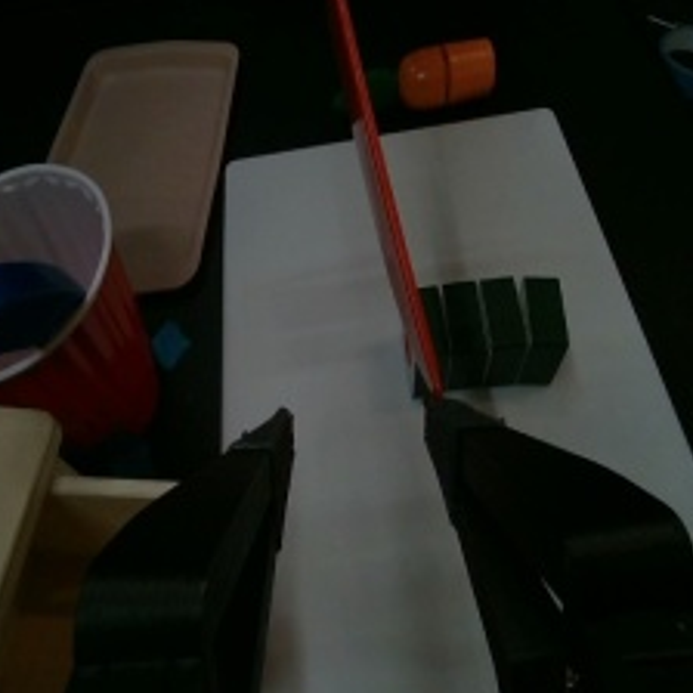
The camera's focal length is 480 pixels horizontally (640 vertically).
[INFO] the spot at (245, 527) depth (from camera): 9.2 centimeters.
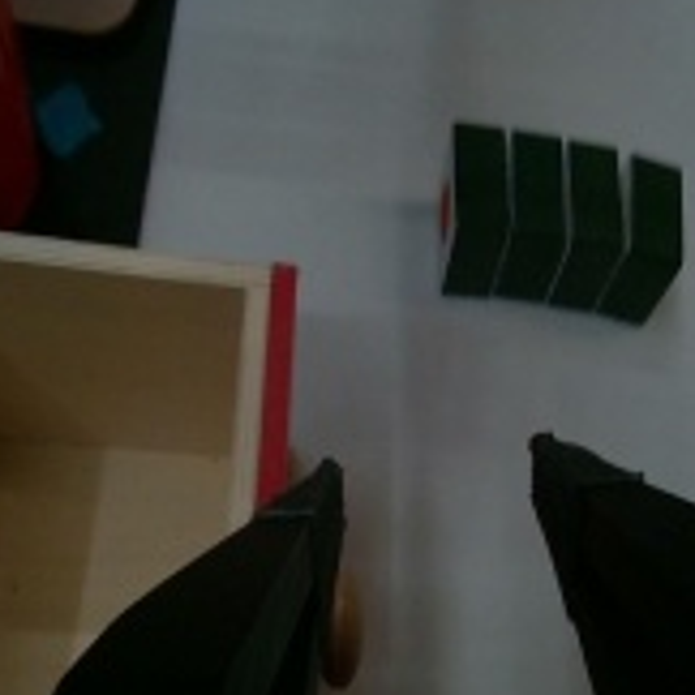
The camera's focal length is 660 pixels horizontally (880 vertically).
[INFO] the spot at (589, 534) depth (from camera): 10.9 centimeters.
